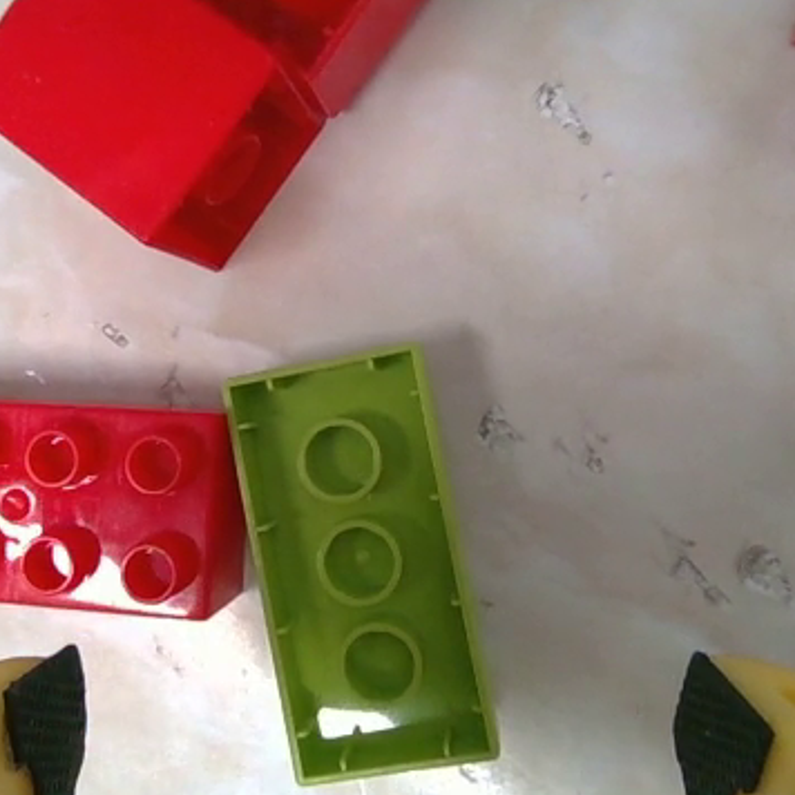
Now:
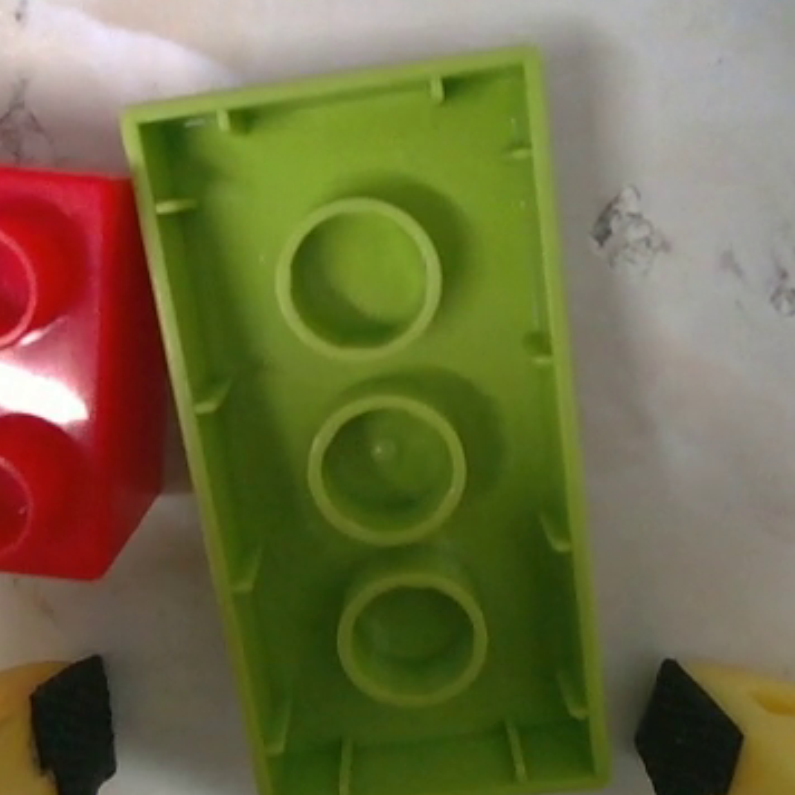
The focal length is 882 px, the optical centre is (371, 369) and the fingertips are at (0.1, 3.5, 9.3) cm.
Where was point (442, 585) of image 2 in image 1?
[392, 630]
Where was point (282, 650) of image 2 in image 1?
[307, 675]
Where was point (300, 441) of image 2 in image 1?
[313, 547]
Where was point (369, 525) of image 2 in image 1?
[351, 595]
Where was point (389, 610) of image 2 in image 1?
[367, 649]
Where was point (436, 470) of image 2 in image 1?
[387, 564]
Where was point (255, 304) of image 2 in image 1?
[289, 475]
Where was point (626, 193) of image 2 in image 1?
[494, 409]
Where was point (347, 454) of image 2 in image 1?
[339, 555]
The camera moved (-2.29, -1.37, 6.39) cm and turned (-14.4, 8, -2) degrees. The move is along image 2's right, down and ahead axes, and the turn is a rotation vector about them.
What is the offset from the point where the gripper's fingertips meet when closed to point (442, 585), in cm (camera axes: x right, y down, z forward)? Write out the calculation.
In image 1: (392, 630)
Lens distortion: small
With the camera's turn undone = (392, 630) rotated by (14.4, -8, 2) degrees = (264, 400)
Parallax in y = 400 − 585 = -185 px
Pixels from centre = 400 − 369 = 31 px
Depth = (focal length × move down − pixels from centre × move ahead) / parallax = (882 × (-1.37) − 31 × 6.39) / (-185) = (-1208.34 − 198.09) / (-185) = -1406.43 / (-185) = 7.6 cm
Right of the camera = (x − centre x) × depth / focal length = (442 − 371) × 7.6 / 882 = 0.6 cm
Down from the camera = (y − centre y) × depth / focal length = (585 − 369) × 7.6 / 882 = 1.9 cm
Offset = (right, down, depth) − fingertips = (0.6, 1.9, 7.6) − (0.1, 3.5, 9.3) = (0.5, -1.6, -1.7) cm
Between the fingers? no
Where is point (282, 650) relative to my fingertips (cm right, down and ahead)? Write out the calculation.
In image 1: (307, 675)
Lens distortion: small
With the camera's turn undone = (307, 675) rotated by (14.4, -8, 2) degrees = (181, 441)
Parallax in y = 441 − 650 = -209 px
Pixels from centre = 441 − 369 = 72 px
Depth = (focal length × move down − pixels from centre × move ahead) / parallax = (882 × (-1.37) − 72 × 6.39) / (-209) = (-1208.34 − 460.08) / (-209) = -1668.42 / (-209) = 8.0 cm
Right of the camera = (x − centre x) × depth / focal length = (282 − 371) × 8.0 / 882 = -0.8 cm
Down from the camera = (y − centre y) × depth / focal length = (650 − 369) × 8.0 / 882 = 2.5 cm
Offset = (right, down, depth) − fingertips = (-0.8, 2.5, 8.0) − (0.1, 3.5, 9.3) = (-0.9, -1.0, -1.3) cm
Between the fingers? maybe
